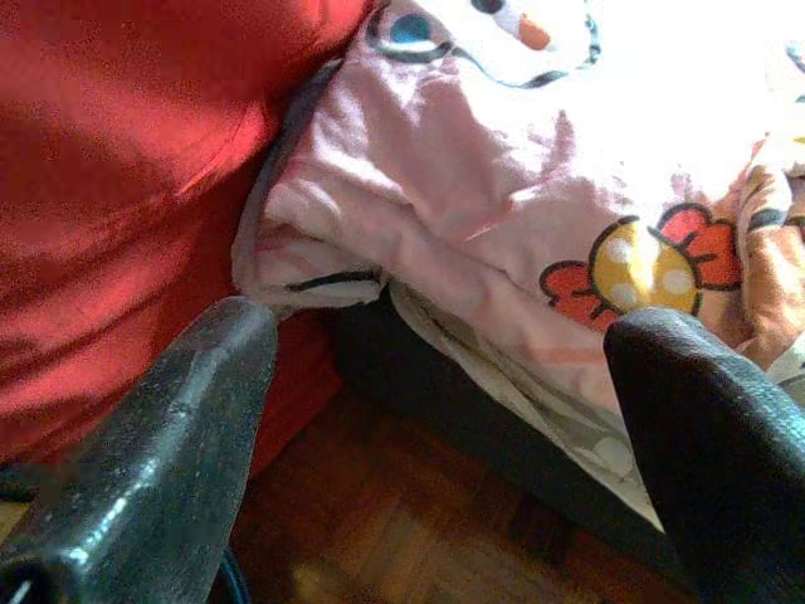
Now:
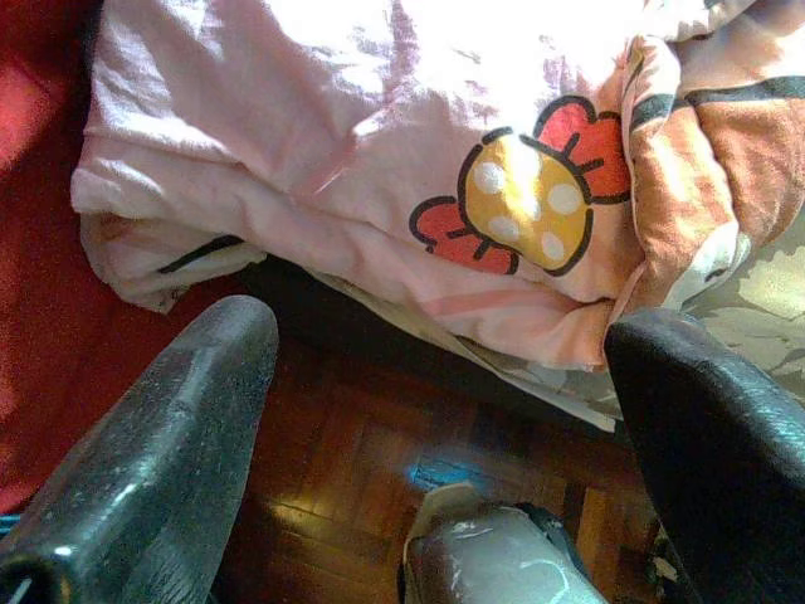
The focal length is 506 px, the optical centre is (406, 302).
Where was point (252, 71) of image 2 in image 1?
[440, 138]
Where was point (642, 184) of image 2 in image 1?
[755, 272]
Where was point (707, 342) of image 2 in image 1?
on the gripper
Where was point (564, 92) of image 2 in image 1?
[686, 200]
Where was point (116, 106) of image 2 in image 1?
[325, 143]
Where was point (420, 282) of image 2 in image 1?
[536, 331]
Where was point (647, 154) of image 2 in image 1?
[762, 250]
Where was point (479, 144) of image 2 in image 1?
[615, 223]
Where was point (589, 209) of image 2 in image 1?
[698, 293]
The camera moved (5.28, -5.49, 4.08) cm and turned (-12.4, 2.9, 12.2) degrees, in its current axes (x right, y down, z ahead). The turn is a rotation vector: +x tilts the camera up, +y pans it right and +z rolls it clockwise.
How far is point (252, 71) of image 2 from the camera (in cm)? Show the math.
Same point in image 1: (440, 138)
Lens distortion: small
Without the rotation = (440, 138) rotated by (12.4, -2.9, -12.2) degrees = (365, 5)
Disparity in x = 365 - 252 = 113 px
Pixels from centre = 365 - 406 = -41 px
Depth = (focal length × move right - pixels from centre × move ahead) / disparity = (506 × 5.28 - (-41) × 4.08) / 113 = (2671.68 - (-167.28)) / 113 = 2838.96 / 113 = 25.1 cm
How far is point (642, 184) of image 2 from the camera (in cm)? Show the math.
Same point in image 1: (755, 272)
Lens distortion: small
Without the rotation = (755, 272) rotated by (12.4, -2.9, -12.2) degrees = (710, 89)
Disparity in y = 89 - 184 = -95 px
Pixels from centre = 89 - 302 = -213 px
Depth = (focal length × move down - pixels from centre × move ahead) / disparity = (506 × (-5.49) - (-213) × 4.08) / (-95) = (-2777.94 - (-869.04)) / (-95) = -1908.9 / (-95) = 20.1 cm
